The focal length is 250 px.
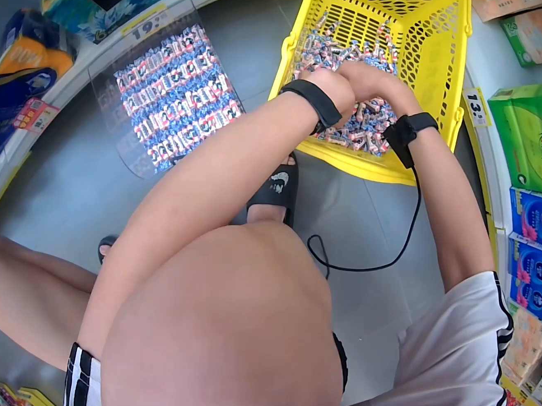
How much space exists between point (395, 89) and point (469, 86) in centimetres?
33.6

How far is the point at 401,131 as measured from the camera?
0.29 meters

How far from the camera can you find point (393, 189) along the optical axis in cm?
59.5

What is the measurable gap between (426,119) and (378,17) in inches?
16.81

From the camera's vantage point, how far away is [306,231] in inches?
24.07

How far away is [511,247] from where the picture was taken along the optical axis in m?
0.49

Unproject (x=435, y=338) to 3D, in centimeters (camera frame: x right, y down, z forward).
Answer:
(17.9, 15.6, 21.0)

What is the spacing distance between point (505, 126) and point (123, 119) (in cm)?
90.6

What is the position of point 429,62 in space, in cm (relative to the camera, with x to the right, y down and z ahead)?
(31.7, -29.1, 38.4)

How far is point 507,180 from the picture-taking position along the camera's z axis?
1.513 feet

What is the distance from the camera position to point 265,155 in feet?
0.67

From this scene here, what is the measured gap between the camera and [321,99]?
0.23m

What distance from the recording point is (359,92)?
329 mm

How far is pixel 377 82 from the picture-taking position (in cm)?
30.3

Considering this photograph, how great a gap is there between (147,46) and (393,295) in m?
0.97

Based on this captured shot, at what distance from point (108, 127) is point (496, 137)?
93.2 centimetres

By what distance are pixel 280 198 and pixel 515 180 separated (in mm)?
638

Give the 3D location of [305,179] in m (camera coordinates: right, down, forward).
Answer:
(0.078, -0.054, 0.577)
